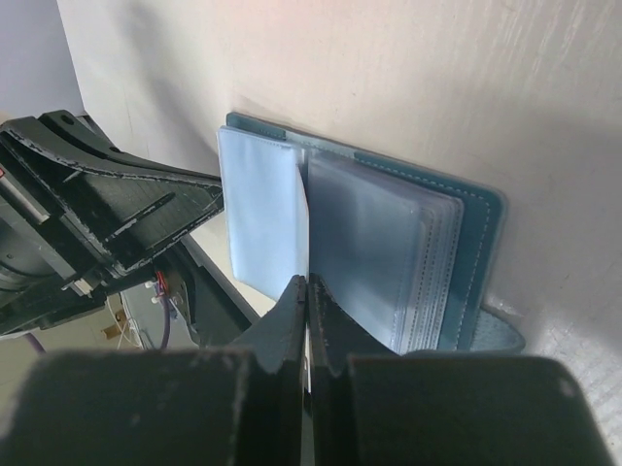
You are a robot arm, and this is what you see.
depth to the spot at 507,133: 10.9 cm
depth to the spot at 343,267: 15.5 cm
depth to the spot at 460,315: 13.7 cm
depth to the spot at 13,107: 54.0 cm
